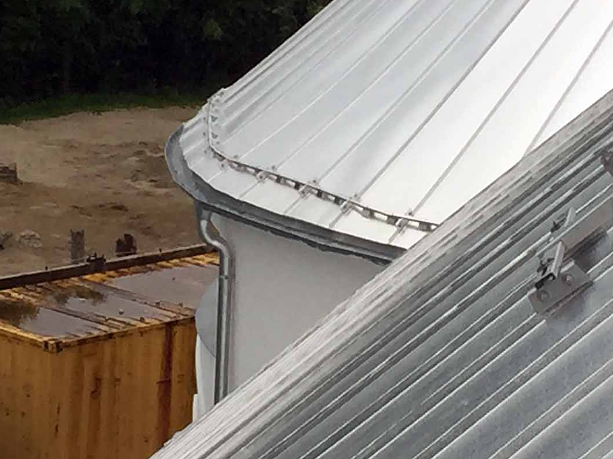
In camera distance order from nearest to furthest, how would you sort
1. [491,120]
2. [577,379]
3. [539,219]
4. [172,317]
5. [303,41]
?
[577,379], [539,219], [491,120], [303,41], [172,317]

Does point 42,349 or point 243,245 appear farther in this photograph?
point 42,349

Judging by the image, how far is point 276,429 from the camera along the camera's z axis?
6.44 metres

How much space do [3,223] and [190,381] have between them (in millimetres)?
11734

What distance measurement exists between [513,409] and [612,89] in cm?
481

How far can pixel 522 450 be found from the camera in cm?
432

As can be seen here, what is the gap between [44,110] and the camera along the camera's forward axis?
1399 inches

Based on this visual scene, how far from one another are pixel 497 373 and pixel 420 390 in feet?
1.63

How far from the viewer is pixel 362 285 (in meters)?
10.0

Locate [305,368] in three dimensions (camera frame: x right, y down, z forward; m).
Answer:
(0.00, 0.58, 7.25)

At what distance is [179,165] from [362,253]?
8.27 ft

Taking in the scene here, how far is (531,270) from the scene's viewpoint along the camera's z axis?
5.71 m

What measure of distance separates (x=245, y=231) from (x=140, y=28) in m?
26.2

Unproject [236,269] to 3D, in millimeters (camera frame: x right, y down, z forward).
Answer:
(-480, 273, 11814)

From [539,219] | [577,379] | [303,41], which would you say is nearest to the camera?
[577,379]

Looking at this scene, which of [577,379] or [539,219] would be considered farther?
[539,219]

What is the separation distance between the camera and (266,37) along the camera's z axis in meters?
38.9

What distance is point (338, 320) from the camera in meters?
8.07

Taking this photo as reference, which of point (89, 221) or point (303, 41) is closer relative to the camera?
point (303, 41)

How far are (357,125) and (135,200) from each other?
1836cm

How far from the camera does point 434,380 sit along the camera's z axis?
17.9ft

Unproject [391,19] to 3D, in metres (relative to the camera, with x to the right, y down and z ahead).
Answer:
(0.59, -1.46, 12.01)

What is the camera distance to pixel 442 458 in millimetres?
4650
